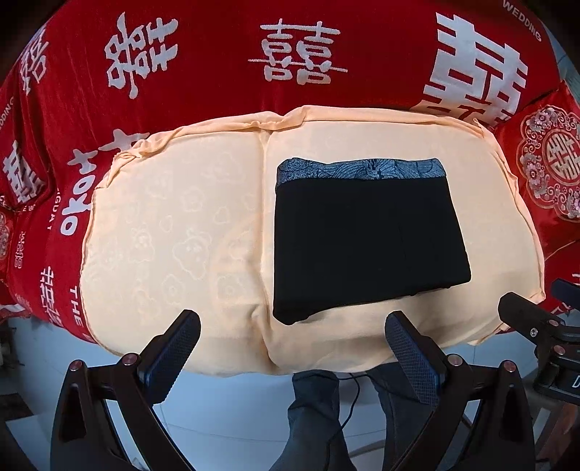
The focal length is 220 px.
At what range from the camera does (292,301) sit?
264mm

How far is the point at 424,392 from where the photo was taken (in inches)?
2.41

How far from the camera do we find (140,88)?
0.30 m

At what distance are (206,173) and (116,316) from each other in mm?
352

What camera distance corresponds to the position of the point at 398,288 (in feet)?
0.81

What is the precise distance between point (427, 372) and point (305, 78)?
468 millimetres

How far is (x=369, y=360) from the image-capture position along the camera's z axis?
1.050ft

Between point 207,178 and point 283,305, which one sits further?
point 207,178

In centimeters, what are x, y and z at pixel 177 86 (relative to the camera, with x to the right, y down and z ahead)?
(-23.6, -33.5, 33.0)

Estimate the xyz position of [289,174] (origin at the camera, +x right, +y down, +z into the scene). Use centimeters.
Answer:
(-0.1, -9.6, 28.7)

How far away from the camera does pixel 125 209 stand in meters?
0.39

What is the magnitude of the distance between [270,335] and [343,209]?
22.4cm

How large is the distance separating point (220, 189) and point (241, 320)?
0.23 m

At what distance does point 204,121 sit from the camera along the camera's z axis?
1.383 ft

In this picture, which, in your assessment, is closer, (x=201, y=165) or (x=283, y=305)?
(x=283, y=305)

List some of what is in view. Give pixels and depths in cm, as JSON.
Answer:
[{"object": "black pants", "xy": [366, 239], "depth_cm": 26.2}, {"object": "peach cushion", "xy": [174, 232], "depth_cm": 36.5}, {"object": "grey patterned waistband", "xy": [359, 169], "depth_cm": 28.4}]

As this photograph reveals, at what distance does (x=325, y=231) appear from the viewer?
268 millimetres
